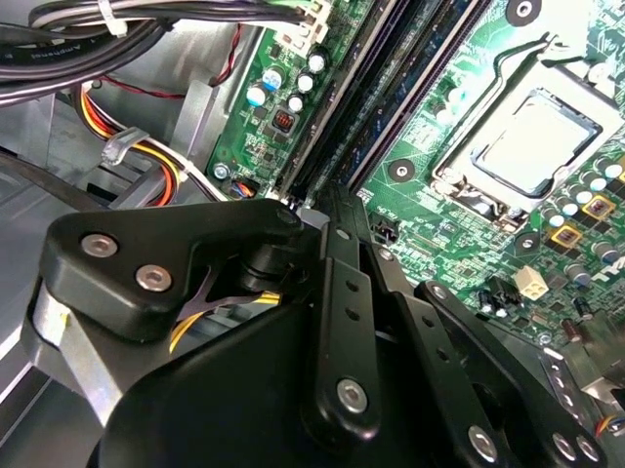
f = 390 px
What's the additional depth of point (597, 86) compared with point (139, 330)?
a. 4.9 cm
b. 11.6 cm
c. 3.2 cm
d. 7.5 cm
d
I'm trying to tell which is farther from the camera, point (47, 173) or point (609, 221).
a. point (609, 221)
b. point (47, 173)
a
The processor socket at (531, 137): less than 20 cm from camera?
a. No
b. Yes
b
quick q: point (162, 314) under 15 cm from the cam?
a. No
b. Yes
b
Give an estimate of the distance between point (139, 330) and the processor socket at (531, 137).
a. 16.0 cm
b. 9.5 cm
a
